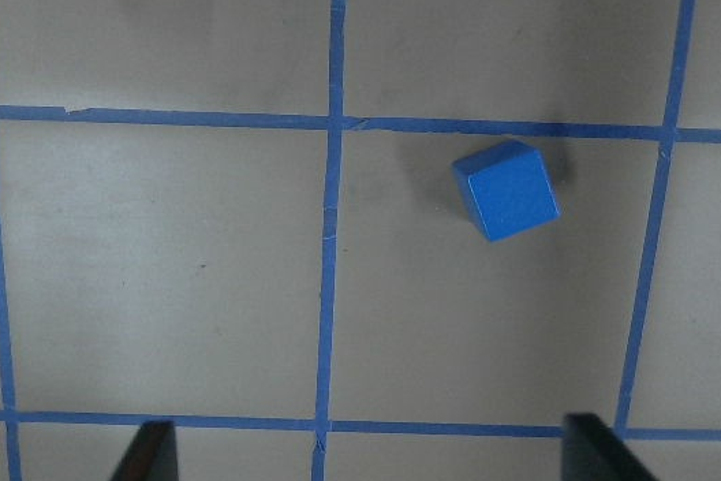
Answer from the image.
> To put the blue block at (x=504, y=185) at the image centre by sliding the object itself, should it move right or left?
left
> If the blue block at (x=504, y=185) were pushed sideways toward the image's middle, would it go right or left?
left
